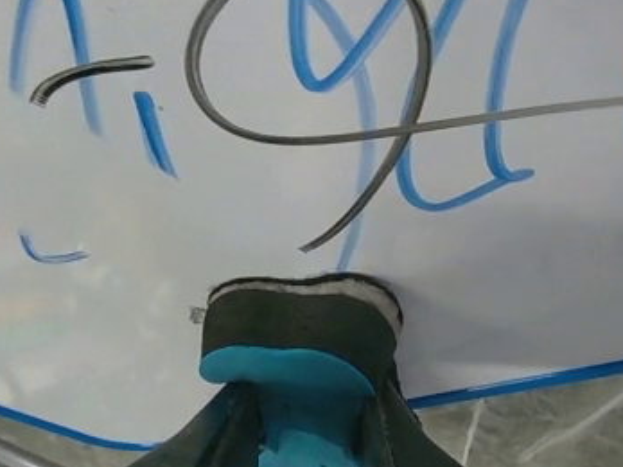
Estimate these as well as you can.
[request] Looking at this photo, what's the depth of pixel (379, 417) (m)? Reply in plain English.
[reply] The camera is 0.115 m from pixel (379, 417).
[request] i need the depth for pixel (13, 149)
Report lengths in m. Reply in plain English.
[reply] Estimated at 0.117 m.
[request] From the camera's point of view, which is nearer: pixel (151, 229) or pixel (390, 457)? Reply in plain English.
[reply] Going with pixel (390, 457).
[request] Range to pixel (575, 193) (m)? Reply in plain English.
[reply] That's 0.121 m.
[request] what's the real distance pixel (13, 149) to pixel (575, 193)
Report lengths in m. Reply in plain English.
[reply] About 0.094 m, straight-line.
[request] What's the depth of pixel (261, 390) in this frame (m)? Reply in plain English.
[reply] About 0.136 m.
[request] Could you estimate how far pixel (173, 117) is from the camera (m)? Reply in plain English.
[reply] 0.110 m or so.
[request] What distance is there between pixel (261, 390) and pixel (173, 117) (m)? Reply in plain English.
[reply] Looks like 0.056 m.
